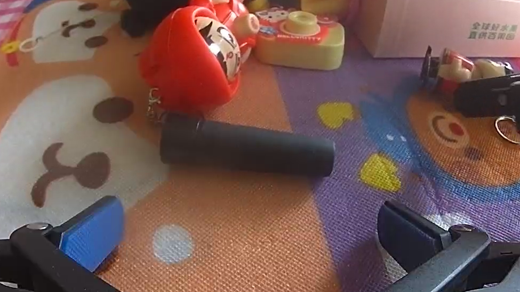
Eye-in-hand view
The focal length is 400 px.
i want the black cylinder at pixel (245, 147) where the keychain at pixel (450, 70) is. how far left/right, up/down and forward/back in camera terms? Give it in inches.
right 4.6 inches, up 1.5 inches, forward 1.6 inches

Given a 0.32 inches finger opening, is the black cylinder too wide? Answer yes or no.
yes

Relative to the red doll, which way is the keychain in the photo: right or left?
right

